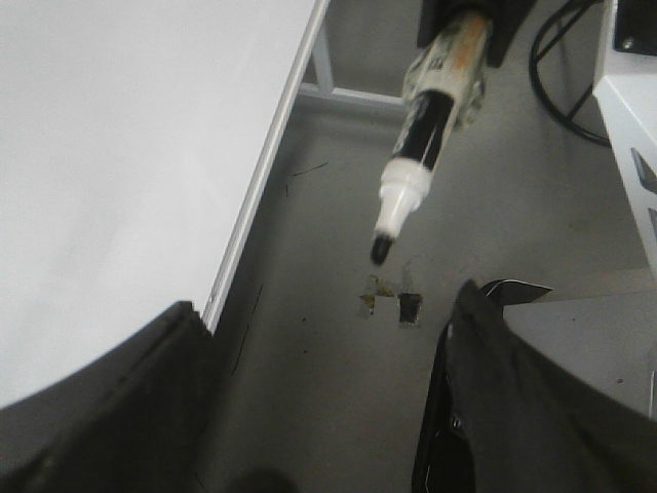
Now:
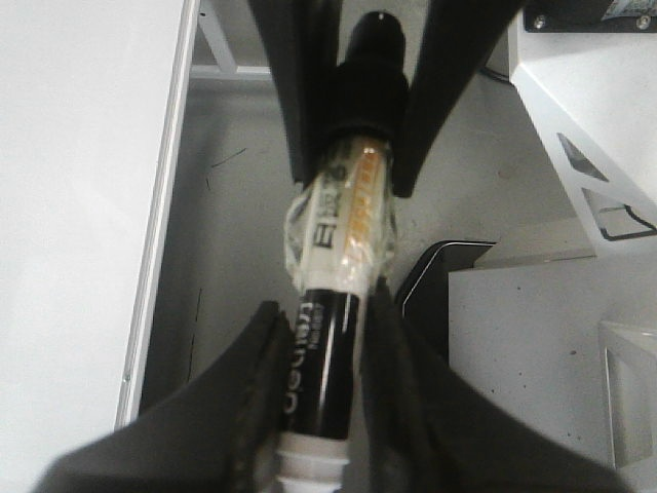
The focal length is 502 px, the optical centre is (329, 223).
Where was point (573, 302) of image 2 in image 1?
[628, 332]
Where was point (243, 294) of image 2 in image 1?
[300, 295]
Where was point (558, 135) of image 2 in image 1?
[632, 150]
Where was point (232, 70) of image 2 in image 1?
[329, 90]
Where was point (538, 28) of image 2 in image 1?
[626, 48]
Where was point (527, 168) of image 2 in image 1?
[600, 225]
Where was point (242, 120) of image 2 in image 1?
[328, 138]
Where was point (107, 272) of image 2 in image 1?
[214, 204]
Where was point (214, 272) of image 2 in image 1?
[277, 270]
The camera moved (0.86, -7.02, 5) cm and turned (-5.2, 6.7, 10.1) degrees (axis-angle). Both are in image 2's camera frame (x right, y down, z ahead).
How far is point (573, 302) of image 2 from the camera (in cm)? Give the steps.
In image 1: (628, 332)
Lens distortion: small
With the camera's turn undone = (628, 332) rotated by (5.2, -6.7, -10.1) degrees = (560, 235)
Parallax in y = 235 − 302 = -67 px
Pixels from centre = 235 − 223 = 12 px
Depth = (focal length × move down − pixels from centre × move ahead) ÷ parallax = (502 × (-7.02) − 12 × 5) ÷ (-67) = (-3524.04 − 60) ÷ (-67) = -3584.04 ÷ (-67) = 53.5 cm
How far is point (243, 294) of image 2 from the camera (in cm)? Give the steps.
In image 1: (300, 295)
Lens distortion: small
With the camera's turn undone = (300, 295) rotated by (5.2, -6.7, -10.1) degrees = (250, 259)
Parallax in y = 259 − 294 = -35 px
Pixels from centre = 259 − 223 = 36 px
Depth = (focal length × move down − pixels from centre × move ahead) ÷ parallax = (502 × (-7.02) − 36 × 5) ÷ (-35) = (-3524.04 − 180) ÷ (-35) = -3704.04 ÷ (-35) = 105.8 cm
